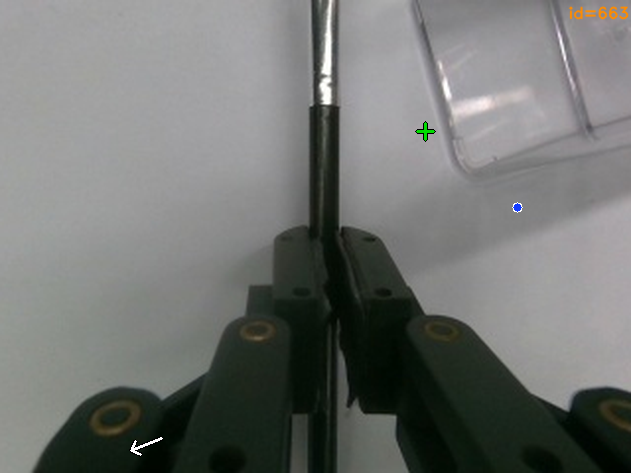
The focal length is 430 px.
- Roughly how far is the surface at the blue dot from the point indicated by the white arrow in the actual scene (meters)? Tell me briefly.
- The distance is about 0.12 metres.
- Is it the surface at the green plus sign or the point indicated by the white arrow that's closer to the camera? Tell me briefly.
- the point indicated by the white arrow
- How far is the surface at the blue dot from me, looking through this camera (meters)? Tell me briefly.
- Estimated at 0.13 metres.
